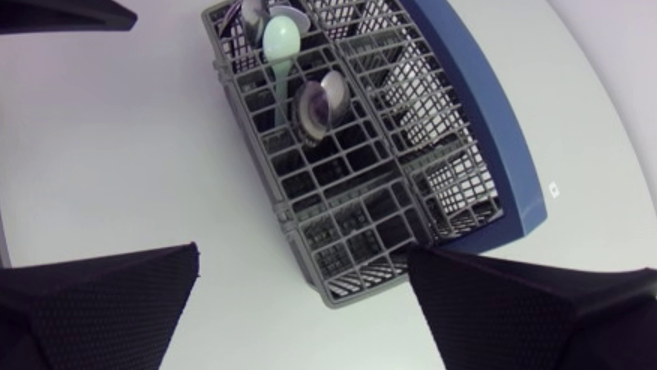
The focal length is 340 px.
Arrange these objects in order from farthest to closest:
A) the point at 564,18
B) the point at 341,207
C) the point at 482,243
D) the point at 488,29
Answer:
the point at 564,18
the point at 488,29
the point at 341,207
the point at 482,243

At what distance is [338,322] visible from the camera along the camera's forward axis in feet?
0.955

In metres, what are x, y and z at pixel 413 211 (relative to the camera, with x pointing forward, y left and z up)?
(0.201, -0.051, -0.016)

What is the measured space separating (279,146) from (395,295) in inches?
7.41

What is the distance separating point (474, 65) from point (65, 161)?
1.211ft

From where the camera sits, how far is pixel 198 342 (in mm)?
267

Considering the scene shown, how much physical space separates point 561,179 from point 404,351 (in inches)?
11.50

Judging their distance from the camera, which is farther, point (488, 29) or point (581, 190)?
point (488, 29)

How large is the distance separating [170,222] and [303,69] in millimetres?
185

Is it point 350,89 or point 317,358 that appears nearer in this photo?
point 350,89

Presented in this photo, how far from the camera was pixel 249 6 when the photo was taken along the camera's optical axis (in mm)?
189

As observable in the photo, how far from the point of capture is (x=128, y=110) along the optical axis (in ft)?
0.993

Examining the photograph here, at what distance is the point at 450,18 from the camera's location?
0.114 meters

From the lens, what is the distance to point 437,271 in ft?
0.289

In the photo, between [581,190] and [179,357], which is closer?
[179,357]

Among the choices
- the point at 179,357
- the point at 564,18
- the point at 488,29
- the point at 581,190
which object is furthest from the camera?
the point at 564,18

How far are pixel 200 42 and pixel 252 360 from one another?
329 millimetres

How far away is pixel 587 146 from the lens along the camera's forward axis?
0.393m

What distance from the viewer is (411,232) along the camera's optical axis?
196 millimetres

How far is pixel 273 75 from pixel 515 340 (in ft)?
0.653

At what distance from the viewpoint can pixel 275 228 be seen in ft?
0.987

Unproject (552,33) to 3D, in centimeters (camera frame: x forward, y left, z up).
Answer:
(43.8, -38.0, 24.4)

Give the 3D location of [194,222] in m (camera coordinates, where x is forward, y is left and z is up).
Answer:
(0.291, 0.121, -0.035)
